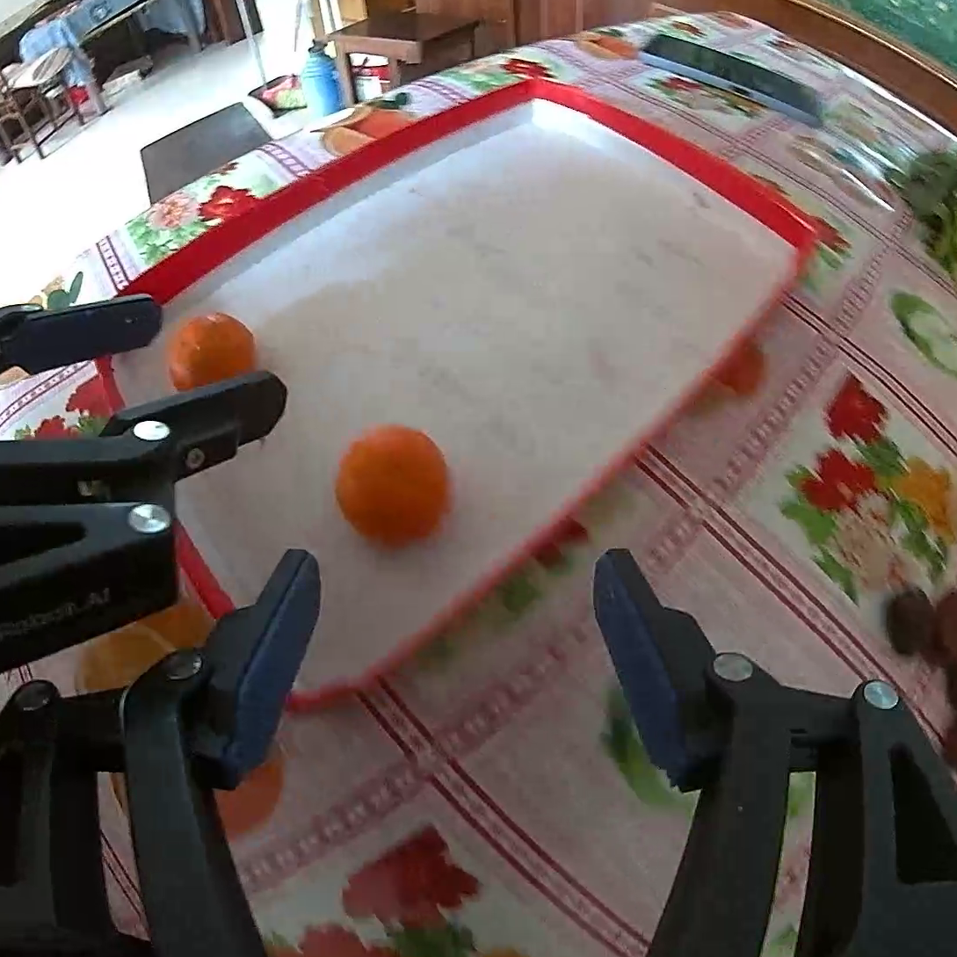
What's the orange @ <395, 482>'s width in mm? To fit around the orange @ <395, 482>, the fingers should spread 34 mm.
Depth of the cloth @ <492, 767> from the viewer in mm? The distance between the lens and the cloth @ <492, 767> is 138 mm.
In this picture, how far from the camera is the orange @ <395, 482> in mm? The estimated depth of the orange @ <395, 482> from the camera is 155 mm.
